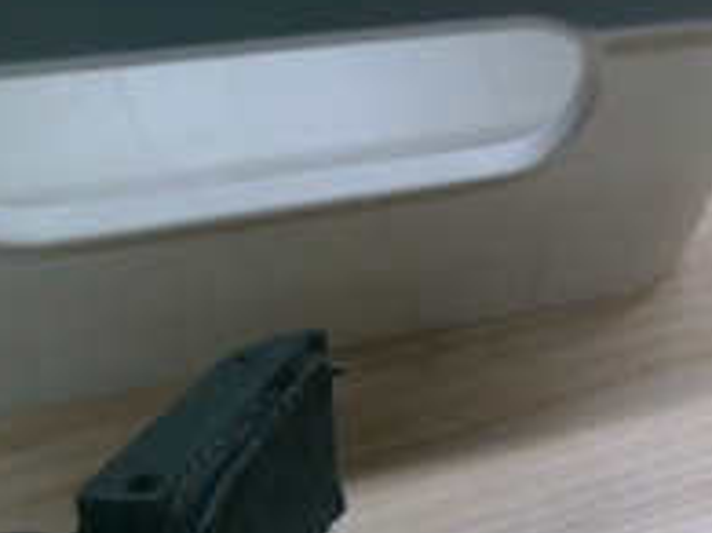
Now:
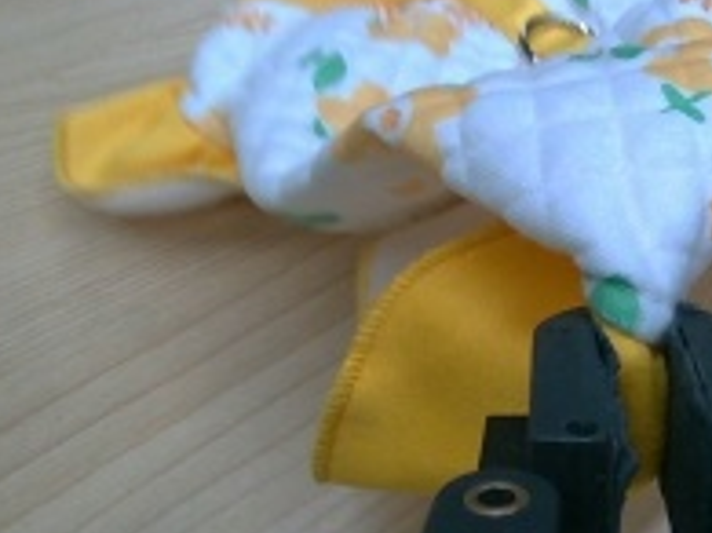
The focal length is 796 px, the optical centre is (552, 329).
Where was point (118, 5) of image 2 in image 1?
out of view
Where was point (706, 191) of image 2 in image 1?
out of view
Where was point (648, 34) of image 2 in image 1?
out of view
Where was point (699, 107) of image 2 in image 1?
out of view
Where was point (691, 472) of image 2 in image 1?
on the gripper
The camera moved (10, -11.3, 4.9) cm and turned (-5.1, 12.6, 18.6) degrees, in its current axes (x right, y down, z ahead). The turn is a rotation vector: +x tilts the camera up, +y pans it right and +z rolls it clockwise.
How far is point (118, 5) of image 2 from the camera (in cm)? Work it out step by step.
In image 1: out of view, so can't triangulate
Depth ≈ 25.1 cm
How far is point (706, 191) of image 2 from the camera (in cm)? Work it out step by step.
In image 1: out of view, so can't triangulate
Depth ≈ 10.6 cm
